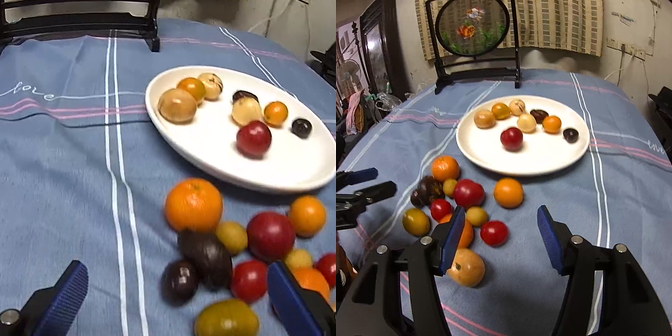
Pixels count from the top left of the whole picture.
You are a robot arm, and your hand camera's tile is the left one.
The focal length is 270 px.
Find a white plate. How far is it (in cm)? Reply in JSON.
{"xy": [290, 171], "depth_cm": 29.3}
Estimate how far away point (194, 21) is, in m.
0.664
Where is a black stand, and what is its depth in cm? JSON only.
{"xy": [76, 14], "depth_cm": 45.3}
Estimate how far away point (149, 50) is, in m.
0.500
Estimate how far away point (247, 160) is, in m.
0.292
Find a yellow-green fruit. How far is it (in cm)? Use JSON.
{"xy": [226, 327], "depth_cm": 14.2}
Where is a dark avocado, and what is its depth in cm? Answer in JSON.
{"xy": [205, 257], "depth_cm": 16.8}
